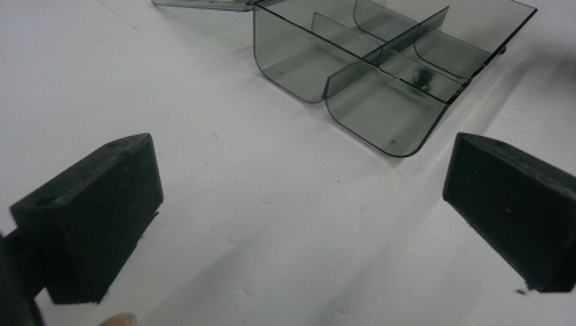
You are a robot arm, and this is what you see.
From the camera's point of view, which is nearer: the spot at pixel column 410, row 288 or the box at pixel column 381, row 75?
spot at pixel column 410, row 288

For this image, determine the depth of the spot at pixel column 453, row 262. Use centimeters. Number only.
13.0

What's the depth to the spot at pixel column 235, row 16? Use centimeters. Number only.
25.5

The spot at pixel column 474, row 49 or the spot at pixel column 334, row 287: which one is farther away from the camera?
spot at pixel column 474, row 49

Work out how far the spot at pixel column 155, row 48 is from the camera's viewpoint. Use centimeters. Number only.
20.9

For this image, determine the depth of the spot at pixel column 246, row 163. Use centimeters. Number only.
15.2

